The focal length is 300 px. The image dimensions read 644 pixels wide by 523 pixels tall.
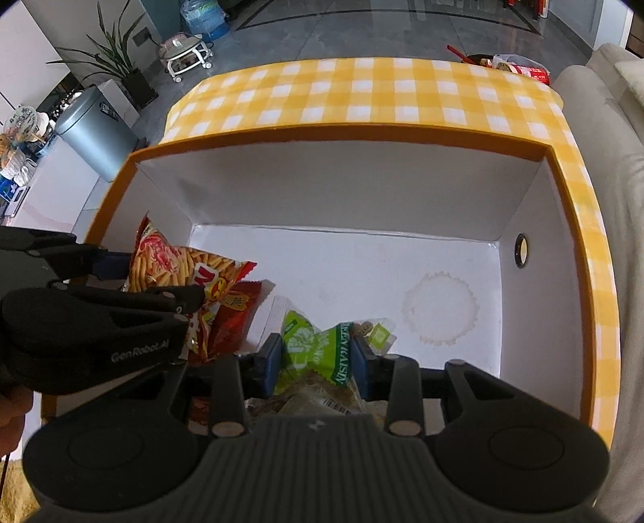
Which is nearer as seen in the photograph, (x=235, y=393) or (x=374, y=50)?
(x=235, y=393)

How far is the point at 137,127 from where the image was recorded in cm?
123.4

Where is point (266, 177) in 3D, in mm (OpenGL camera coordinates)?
(-36, 66, -203)

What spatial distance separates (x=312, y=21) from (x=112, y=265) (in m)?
1.971

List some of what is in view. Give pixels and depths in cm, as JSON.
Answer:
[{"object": "white box", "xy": [362, 193], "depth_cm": 20.2}, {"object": "green raisin packet", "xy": [310, 350], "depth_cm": 14.0}]

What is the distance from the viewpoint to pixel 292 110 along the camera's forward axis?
13.41 inches

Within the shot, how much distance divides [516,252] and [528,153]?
76 mm

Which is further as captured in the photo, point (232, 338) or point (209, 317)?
point (232, 338)

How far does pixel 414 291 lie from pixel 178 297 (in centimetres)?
16.5

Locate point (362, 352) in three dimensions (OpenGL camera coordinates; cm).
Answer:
(1.7, -3.1, -11.4)

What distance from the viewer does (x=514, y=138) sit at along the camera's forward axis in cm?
12.6

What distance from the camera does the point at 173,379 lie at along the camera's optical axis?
76mm

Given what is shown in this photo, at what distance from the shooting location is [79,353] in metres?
0.071

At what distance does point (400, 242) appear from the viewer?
0.239 m

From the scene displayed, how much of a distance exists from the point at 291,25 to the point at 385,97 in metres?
1.725

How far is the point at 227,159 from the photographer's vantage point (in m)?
0.188

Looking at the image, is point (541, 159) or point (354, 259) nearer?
point (541, 159)

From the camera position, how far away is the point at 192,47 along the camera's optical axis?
121.2 centimetres
